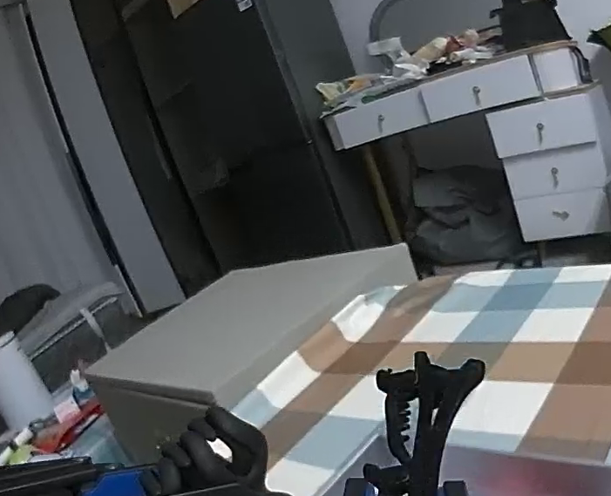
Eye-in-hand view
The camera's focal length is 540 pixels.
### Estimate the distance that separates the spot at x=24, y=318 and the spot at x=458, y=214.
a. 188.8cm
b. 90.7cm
a. 188.8cm

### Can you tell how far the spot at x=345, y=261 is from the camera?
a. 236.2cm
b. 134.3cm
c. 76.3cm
c. 76.3cm

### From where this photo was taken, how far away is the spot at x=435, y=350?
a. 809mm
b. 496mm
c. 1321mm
b. 496mm

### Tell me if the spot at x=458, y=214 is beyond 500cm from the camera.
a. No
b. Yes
a. No

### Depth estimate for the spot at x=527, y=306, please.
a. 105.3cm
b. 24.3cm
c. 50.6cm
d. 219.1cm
c. 50.6cm

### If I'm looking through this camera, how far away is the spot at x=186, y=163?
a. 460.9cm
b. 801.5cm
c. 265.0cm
c. 265.0cm

